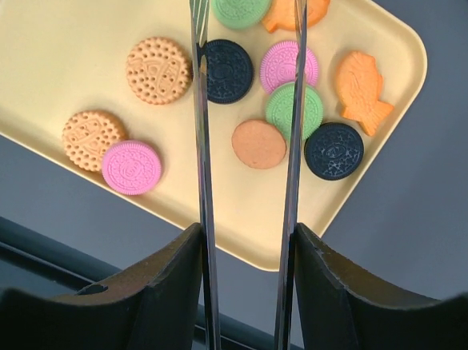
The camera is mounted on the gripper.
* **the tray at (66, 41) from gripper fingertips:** 20.7 cm
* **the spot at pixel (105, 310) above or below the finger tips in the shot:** below
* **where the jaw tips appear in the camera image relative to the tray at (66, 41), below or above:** below
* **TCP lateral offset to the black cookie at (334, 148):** 6.5 cm to the right
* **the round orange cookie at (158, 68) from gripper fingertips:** 15.0 cm
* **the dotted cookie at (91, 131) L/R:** left
